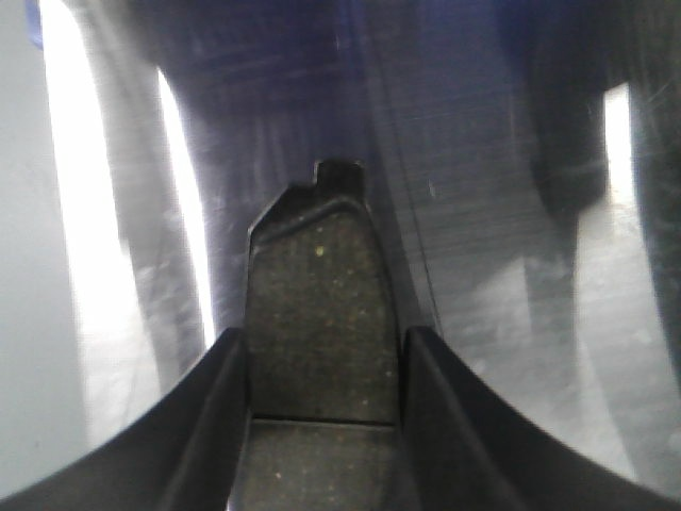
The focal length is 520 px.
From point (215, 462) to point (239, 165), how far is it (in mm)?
276

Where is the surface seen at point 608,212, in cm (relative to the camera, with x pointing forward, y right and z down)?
(33.8, 17.8, -1.3)

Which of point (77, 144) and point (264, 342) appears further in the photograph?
point (77, 144)

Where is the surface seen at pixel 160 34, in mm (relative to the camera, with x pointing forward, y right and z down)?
(362, -115, -135)

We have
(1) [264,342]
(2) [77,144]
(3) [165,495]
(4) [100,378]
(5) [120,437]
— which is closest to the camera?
(3) [165,495]

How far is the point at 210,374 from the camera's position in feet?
0.31

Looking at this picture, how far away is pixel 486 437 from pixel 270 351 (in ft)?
0.18

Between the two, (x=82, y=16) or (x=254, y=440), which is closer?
(x=254, y=440)

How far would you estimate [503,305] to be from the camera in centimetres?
32.9

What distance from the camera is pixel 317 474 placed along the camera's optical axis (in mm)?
117

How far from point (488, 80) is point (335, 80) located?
10.2cm

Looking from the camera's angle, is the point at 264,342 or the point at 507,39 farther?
the point at 507,39

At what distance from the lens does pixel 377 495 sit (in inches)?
4.72

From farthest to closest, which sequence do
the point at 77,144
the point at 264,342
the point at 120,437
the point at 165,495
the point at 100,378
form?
1. the point at 77,144
2. the point at 100,378
3. the point at 264,342
4. the point at 120,437
5. the point at 165,495

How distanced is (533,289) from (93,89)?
1.035 feet

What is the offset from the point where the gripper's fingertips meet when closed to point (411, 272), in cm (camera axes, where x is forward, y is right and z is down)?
(21.0, 5.1, -0.5)

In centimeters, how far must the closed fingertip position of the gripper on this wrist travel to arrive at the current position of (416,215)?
22.8

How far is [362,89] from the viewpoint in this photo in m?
0.35

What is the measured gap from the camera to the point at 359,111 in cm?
35.1

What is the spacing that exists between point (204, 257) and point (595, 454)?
0.867 feet

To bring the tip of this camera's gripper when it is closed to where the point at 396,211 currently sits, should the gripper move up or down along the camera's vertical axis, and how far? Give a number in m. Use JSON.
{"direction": "up", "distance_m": 0.044}

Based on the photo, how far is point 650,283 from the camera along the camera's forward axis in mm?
331

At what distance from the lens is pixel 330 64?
0.36 metres

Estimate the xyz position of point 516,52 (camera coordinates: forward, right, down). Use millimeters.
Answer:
(357, 127, -122)

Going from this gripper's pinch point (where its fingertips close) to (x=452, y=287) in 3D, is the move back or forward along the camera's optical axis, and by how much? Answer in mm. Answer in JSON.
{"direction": "forward", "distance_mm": 210}

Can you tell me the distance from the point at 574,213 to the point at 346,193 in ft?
0.88

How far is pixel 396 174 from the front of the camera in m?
0.34
